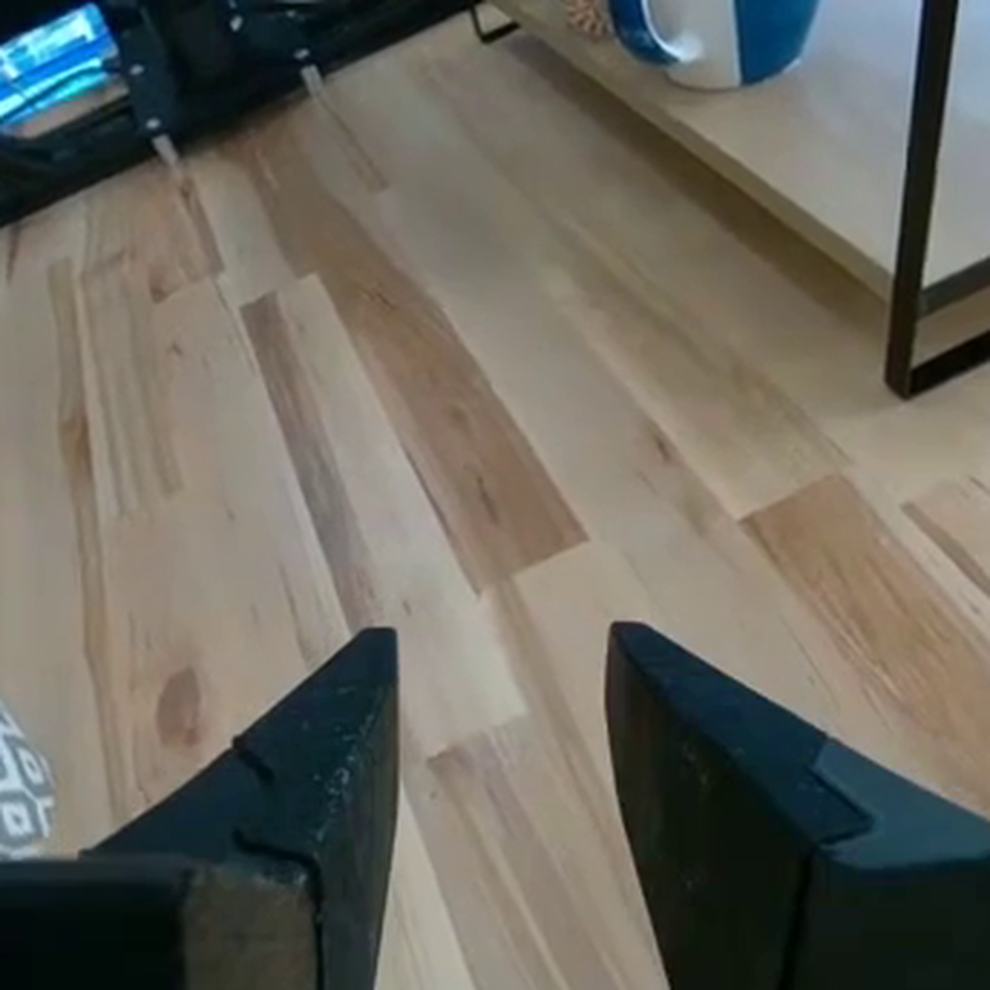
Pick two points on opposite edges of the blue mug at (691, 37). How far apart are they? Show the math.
True span ~ 7.3 cm
Edges: (620, 37), (807, 37)
Apparent span = 807 - 620 = 187 px
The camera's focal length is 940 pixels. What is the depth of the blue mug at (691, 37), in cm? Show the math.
Distance from the camera = focal length * true span / apparent span = 940 * 7.3 / 187 = 36.7 cm
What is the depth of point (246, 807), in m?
0.06
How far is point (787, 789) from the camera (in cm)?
6.7
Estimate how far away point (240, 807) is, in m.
0.06
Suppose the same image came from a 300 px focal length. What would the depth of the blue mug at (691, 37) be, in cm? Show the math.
Distance from the camera = focal length * true span / apparent span = 300 * 7.3 / 187 = 11.7 cm
